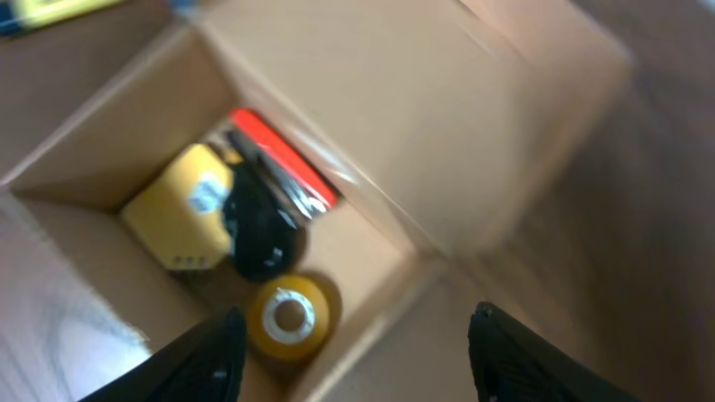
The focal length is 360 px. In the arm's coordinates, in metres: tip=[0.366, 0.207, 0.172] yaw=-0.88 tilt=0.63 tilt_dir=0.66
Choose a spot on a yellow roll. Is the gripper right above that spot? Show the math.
Yellow roll: pixel (288, 345)
Going straight down, the gripper lands at: (350, 294)
Offset right in the image ≈ -0.043 m
Offset up in the image ≈ -0.035 m
Image right, in the arm's axes = (cos(yaw), sin(yaw)) = (cos(-0.88), sin(-0.88)) = (0.637, -0.771)
Image up, in the arm's axes = (-sin(yaw), cos(yaw)) = (0.771, 0.637)
Move = offset right × image right + offset up × image up = -0.043 × (0.637, -0.771) + (-0.035) × (0.771, 0.637) = (-0.054, 0.011) m
New position = tip + move = (0.366, 0.207) + (-0.054, 0.011) = (0.312, 0.218) m
Distance to move = √((-0.054)² + 0.011²) = 0.055 m
Lined up (within 0.02 m)? 0.055 ≥ 0.02, so no
